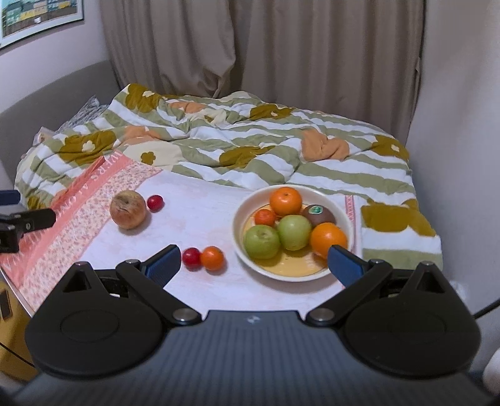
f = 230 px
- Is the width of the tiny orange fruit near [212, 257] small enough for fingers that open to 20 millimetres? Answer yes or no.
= No.
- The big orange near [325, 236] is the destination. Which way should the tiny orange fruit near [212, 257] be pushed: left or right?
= right
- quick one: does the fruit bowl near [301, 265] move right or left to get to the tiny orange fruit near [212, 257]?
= left
